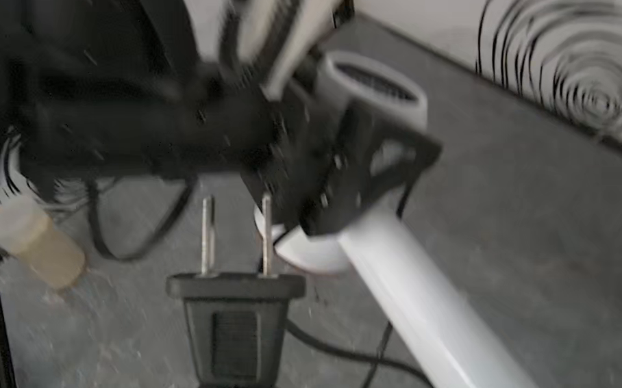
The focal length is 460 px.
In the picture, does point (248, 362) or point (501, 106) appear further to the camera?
point (501, 106)

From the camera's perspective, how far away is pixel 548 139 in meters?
0.595

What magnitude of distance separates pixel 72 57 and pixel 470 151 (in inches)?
20.80

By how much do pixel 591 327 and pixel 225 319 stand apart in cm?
46.8

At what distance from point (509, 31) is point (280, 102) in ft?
1.693

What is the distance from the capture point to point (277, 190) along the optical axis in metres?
0.226

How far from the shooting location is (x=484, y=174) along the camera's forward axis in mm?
582

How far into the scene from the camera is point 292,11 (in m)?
0.191

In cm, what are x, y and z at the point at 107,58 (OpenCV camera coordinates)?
(-7.5, -4.6, 15.7)

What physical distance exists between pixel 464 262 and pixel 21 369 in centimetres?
53.4

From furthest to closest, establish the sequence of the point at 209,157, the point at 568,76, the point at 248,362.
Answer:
the point at 568,76, the point at 209,157, the point at 248,362

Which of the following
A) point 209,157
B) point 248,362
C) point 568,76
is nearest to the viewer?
point 248,362

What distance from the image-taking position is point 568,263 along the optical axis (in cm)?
50.4

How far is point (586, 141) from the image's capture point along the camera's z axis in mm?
585

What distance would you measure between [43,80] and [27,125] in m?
0.021

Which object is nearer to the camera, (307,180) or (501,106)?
(307,180)

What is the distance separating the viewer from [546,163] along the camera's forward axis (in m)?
0.576

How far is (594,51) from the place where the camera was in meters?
0.566

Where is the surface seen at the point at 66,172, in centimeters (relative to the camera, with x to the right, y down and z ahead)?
(-10.6, -0.8, 18.3)

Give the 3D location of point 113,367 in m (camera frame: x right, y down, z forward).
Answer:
(-0.233, 0.188, 0.511)

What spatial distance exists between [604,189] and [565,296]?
0.131m

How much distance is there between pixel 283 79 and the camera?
21.5cm
